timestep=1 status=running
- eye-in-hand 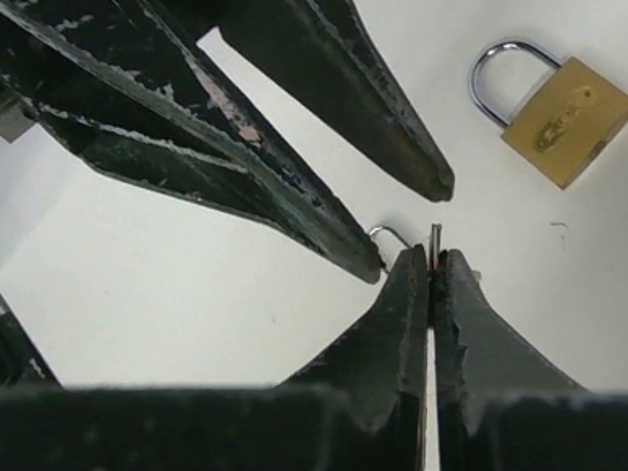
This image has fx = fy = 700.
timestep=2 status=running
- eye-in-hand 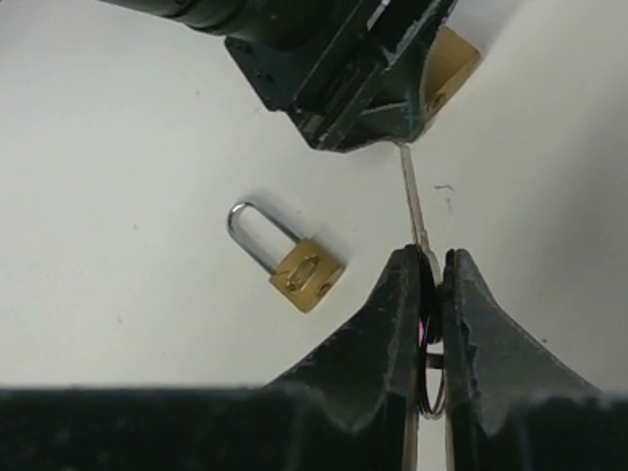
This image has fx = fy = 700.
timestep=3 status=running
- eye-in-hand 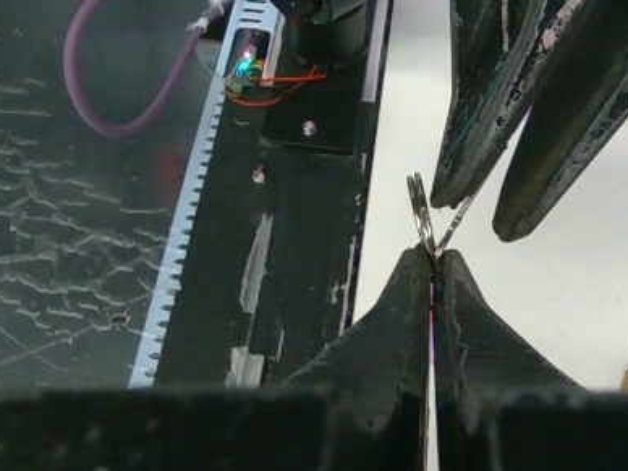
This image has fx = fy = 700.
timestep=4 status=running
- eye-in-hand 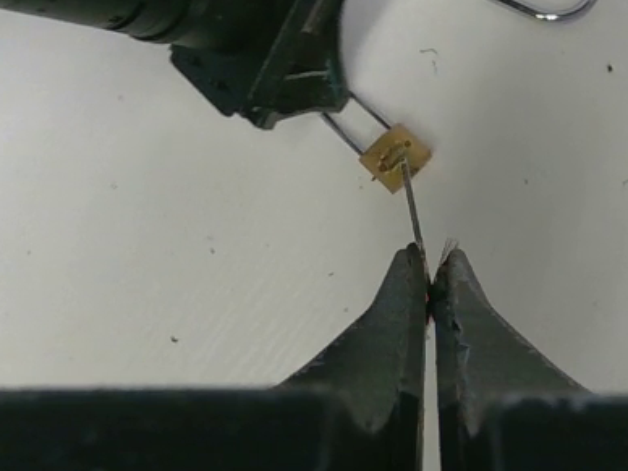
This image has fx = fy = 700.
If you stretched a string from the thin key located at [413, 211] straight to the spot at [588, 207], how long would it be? 9.4 centimetres
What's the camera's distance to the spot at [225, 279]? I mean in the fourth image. 39.2 centimetres
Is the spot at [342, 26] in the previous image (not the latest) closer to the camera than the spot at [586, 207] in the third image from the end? nope
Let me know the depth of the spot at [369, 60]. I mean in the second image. 28.0 centimetres
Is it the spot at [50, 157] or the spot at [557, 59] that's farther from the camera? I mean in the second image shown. the spot at [50, 157]
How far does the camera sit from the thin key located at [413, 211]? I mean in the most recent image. 37.4 centimetres
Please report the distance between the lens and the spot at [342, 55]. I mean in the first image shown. 14.5 centimetres
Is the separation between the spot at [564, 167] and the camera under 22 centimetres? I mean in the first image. nope
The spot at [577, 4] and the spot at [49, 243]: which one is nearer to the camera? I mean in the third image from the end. the spot at [577, 4]
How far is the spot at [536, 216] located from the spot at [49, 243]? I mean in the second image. 28.3 centimetres
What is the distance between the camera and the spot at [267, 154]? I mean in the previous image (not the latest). 53.1 centimetres
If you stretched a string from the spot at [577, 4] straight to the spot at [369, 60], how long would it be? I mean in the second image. 15.6 centimetres
